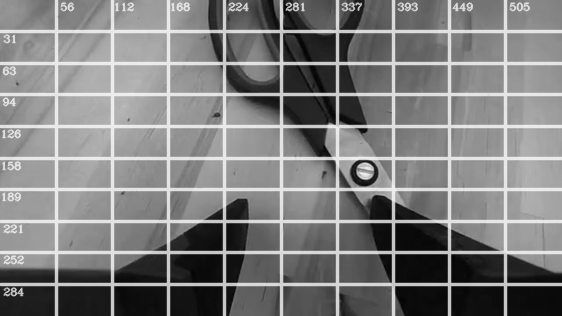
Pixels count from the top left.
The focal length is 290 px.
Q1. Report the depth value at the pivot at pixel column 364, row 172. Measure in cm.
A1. ~11.2 cm

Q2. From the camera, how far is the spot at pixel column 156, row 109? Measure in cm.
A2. ~12.5 cm

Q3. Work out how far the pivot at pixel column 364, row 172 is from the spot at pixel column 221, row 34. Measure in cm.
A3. ~8.7 cm

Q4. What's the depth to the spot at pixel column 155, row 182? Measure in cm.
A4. ~11.5 cm

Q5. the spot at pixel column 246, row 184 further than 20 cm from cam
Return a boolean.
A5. False

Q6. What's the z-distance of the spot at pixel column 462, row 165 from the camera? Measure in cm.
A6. ~11.8 cm

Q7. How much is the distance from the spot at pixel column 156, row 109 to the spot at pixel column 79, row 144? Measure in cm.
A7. ~3.5 cm

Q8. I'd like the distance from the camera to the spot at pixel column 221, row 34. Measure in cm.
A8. ~12.7 cm

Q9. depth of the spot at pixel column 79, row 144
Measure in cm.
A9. ~12.0 cm

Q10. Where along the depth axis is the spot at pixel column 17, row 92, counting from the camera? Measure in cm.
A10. ~12.8 cm

